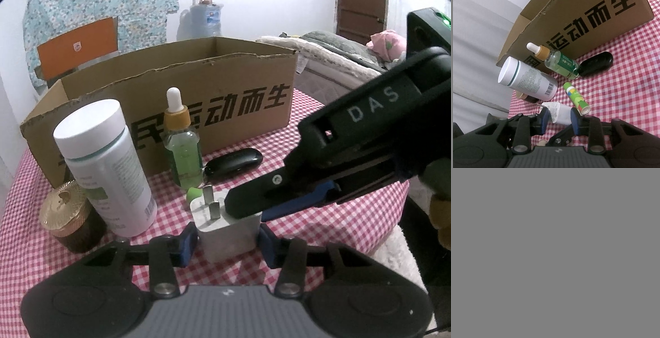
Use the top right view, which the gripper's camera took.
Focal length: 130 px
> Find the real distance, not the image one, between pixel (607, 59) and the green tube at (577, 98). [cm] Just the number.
6.9
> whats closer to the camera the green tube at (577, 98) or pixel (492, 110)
green tube at (577, 98)
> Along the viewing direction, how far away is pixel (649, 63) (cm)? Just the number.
12.6
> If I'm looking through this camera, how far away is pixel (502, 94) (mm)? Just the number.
1259
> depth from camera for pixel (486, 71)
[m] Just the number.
1.186
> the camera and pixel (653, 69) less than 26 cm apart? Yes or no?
yes
